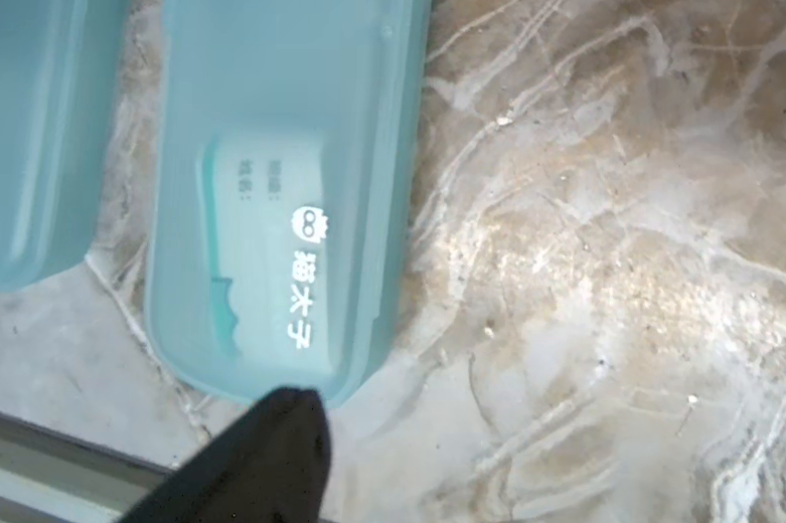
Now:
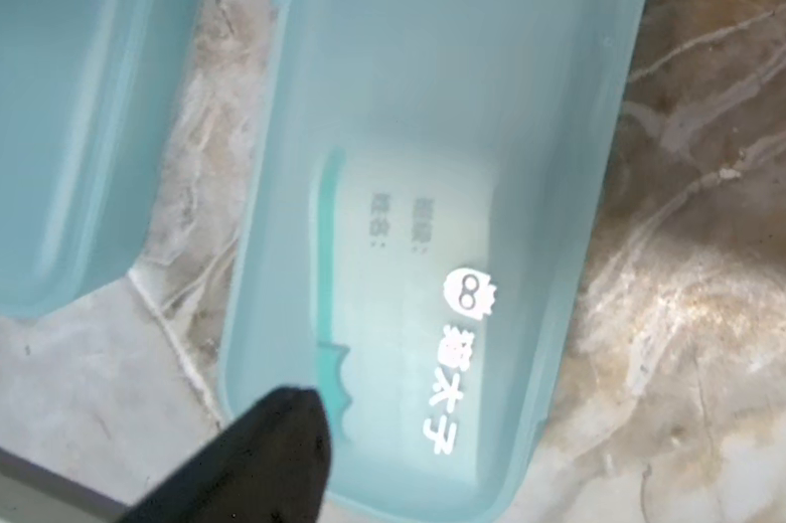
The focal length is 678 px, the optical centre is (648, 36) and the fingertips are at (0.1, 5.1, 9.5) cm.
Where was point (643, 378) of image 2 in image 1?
[460, 286]
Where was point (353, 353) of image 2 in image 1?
[235, 283]
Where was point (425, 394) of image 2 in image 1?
[286, 305]
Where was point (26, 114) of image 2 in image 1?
out of view
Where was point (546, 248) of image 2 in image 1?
[368, 189]
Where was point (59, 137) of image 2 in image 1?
[22, 151]
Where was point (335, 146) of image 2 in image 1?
[214, 134]
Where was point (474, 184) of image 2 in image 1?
[310, 147]
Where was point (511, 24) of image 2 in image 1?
[326, 27]
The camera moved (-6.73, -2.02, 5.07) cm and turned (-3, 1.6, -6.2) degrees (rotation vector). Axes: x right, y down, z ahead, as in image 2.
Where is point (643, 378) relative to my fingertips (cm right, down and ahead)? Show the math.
Match in image 1: (460, 286)
Lens distortion: small
With the camera's turn undone = (460, 286) rotated by (3, -1.6, 6.2) degrees = (419, 226)
Parallax in x = 419 − 643 = -224 px
Pixels from centre = 419 − 648 = -229 px
Depth = (focal length × move right − pixels from centre × move ahead) ÷ parallax = (678 × (-6.73) − (-229) × 5.07) ÷ (-224) = (-4562.94 − (-1161.03)) ÷ (-224) = -3401.91 ÷ (-224) = 15.2 cm
Right of the camera ≈ -0.1 cm
Down from the camera ≈ 7.2 cm
Offset = (right, down, depth) − fingertips = (-0.1, 7.2, 15.2) − (0.1, 5.1, 9.5) = (-0.2, 2.1, 5.7) cm
If I closed now, would that point be between the fingertips? no
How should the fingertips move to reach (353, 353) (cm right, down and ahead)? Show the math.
Match in image 1: (235, 283)
Lens distortion: small
With the camera's turn undone = (235, 283) rotated by (3, -1.6, 6.2) degrees = (193, 201)
Parallax in x = 193 − 353 = -160 px
Pixels from centre = 193 − 648 = -455 px
Depth = (focal length × move right − pixels from centre × move ahead) ÷ parallax = (678 × (-6.73) − (-455) × 5.07) ÷ (-160) = (-4562.94 − (-2306.85)) ÷ (-160) = -2256.09 ÷ (-160) = 14.1 cm
Right of the camera ≈ -6.1 cm
Down from the camera ≈ 6.2 cm
Offset = (right, down, depth) − fingertips = (-6.1, 6.2, 14.1) − (0.1, 5.1, 9.5) = (-6.2, 1.1, 4.6) cm
If I closed now, would that point be between the fingertips? no
